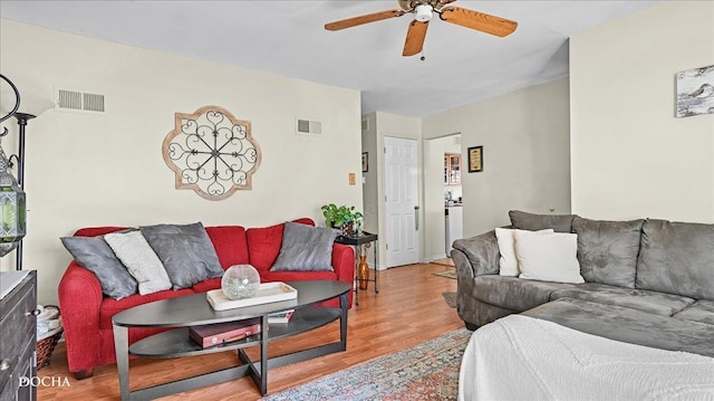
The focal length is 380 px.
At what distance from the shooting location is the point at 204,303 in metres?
2.17

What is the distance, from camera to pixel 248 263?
339cm

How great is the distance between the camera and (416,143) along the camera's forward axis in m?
6.04

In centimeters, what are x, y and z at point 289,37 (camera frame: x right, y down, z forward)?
(-56, -136, 313)

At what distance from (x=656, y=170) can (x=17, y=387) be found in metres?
3.75

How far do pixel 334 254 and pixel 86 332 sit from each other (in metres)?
1.83

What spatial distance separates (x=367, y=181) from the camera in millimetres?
5738

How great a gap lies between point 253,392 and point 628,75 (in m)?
3.49

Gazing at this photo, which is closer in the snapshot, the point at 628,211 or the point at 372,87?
the point at 628,211

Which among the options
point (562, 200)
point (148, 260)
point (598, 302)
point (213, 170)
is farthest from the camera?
point (562, 200)

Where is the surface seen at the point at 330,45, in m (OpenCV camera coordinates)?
(-0.23, -1.36, 3.29)

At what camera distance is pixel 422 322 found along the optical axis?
3.17 metres

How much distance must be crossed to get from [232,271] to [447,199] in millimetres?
5834

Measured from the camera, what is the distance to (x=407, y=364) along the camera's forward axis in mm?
2334

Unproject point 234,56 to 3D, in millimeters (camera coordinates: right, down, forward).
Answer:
(-1145, -1349, 3521)

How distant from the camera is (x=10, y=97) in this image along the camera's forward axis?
265cm

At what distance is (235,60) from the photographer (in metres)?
3.64

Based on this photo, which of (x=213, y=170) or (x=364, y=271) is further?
(x=364, y=271)

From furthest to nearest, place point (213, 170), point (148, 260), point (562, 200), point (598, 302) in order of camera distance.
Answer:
point (562, 200)
point (213, 170)
point (148, 260)
point (598, 302)

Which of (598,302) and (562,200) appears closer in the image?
(598,302)

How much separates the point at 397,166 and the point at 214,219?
3.03 metres

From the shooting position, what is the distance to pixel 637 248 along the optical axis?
256 centimetres

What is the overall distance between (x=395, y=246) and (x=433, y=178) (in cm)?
135
